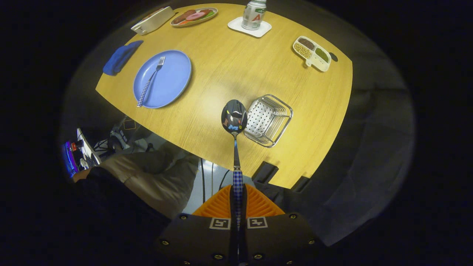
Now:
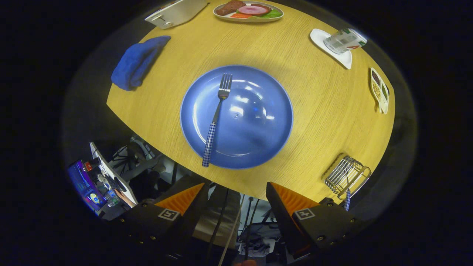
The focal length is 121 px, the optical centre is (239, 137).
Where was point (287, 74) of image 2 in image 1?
[198, 50]
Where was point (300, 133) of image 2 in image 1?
[204, 83]
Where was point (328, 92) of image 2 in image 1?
[231, 54]
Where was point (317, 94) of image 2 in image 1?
[219, 56]
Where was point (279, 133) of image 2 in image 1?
[185, 82]
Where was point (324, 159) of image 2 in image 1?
hidden
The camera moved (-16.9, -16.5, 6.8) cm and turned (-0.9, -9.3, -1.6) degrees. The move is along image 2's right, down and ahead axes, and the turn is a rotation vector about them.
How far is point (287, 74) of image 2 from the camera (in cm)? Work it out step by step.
In image 1: (198, 50)
Lens distortion: too large to triangulate
Depth: about 19.8 cm
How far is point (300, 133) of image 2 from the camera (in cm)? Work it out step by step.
In image 1: (204, 83)
Lens distortion: too large to triangulate
Depth: about 22.8 cm
